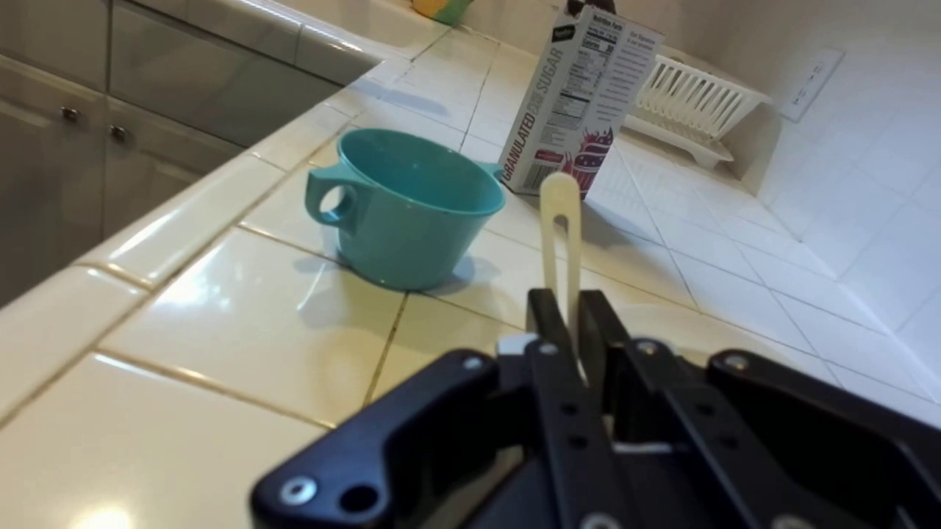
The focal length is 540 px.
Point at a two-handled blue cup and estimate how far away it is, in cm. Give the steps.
Location: (416, 211)
Edges: (339, 156), (463, 253)
Apparent span = √((463 - 339)² + (253 - 156)²) = 157 px
Actual span ≈ 8.2 cm
Depth = focal length × actual span / apparent span = 540 × 8.2 / 157 = 28.2 cm
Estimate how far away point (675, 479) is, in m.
0.089
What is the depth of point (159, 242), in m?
0.262
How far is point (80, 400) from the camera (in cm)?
18.2
